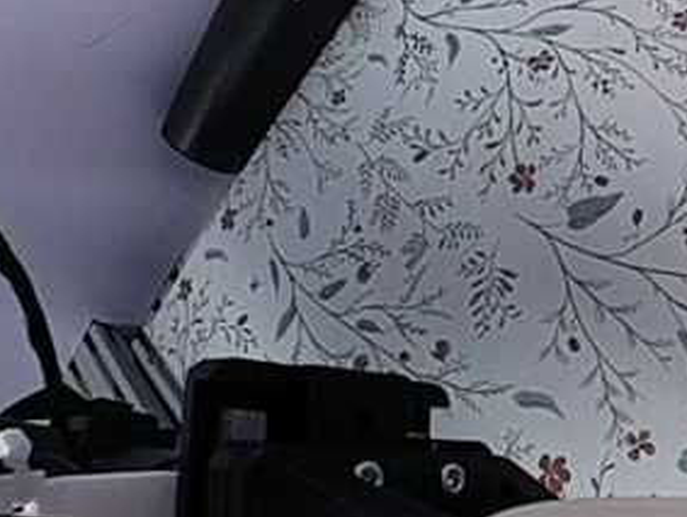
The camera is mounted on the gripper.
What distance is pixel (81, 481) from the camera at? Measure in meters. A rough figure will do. 0.15
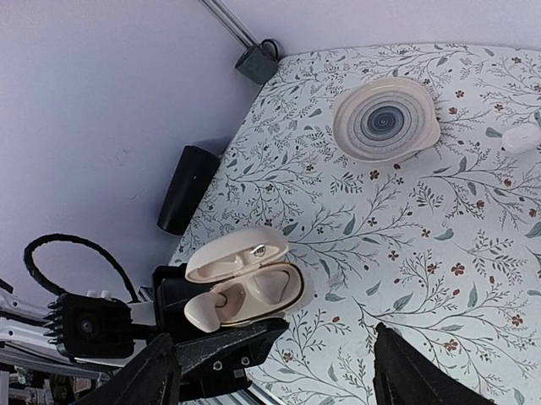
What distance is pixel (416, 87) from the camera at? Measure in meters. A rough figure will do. 0.43
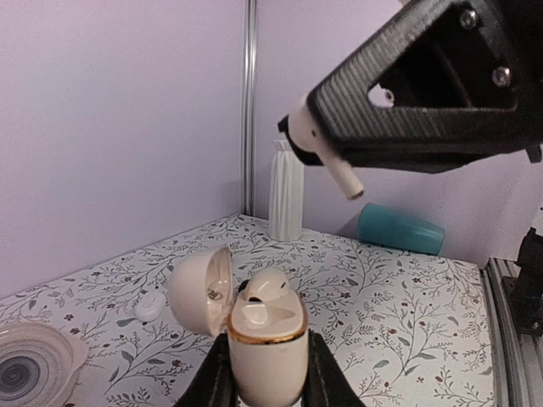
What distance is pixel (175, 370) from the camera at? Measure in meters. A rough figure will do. 0.29
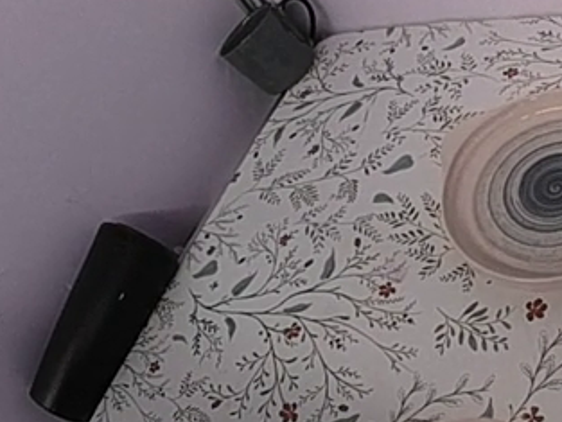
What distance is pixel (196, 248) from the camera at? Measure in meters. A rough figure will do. 0.67
